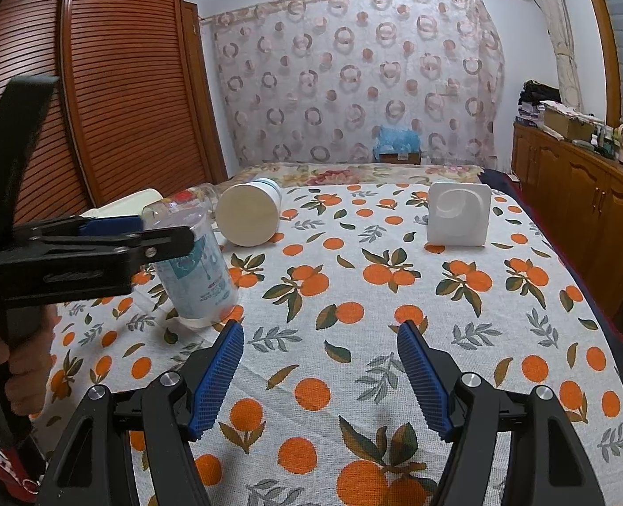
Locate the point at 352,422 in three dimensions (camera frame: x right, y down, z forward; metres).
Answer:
(0.021, 0.092, 0.125)

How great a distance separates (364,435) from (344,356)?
0.06m

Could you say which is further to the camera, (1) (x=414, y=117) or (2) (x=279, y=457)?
(1) (x=414, y=117)

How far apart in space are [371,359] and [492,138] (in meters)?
2.22

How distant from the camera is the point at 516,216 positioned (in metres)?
0.27

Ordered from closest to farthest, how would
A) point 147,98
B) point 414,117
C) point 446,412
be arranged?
point 446,412 < point 147,98 < point 414,117

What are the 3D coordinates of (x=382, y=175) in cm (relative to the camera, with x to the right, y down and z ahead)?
(34.1, -37.5, 125.0)

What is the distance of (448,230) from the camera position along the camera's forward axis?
0.24 meters

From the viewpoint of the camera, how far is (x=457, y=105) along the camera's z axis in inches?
63.50

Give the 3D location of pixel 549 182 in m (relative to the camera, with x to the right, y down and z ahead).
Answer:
(1.471, -0.449, 1.162)

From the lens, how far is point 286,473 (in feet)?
0.34

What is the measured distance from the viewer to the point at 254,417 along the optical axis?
0.443ft

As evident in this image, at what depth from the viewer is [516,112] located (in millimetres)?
1479

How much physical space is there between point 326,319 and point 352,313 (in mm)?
20

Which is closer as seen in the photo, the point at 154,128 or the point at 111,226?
the point at 111,226

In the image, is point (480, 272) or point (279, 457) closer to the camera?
point (279, 457)

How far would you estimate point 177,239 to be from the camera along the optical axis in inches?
5.89

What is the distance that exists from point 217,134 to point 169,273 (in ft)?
7.77

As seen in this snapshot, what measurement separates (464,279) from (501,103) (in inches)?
86.77

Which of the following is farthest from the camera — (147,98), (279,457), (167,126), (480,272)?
(167,126)

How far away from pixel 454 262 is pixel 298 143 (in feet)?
7.07

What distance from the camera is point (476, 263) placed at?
0.21m

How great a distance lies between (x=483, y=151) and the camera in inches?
67.44
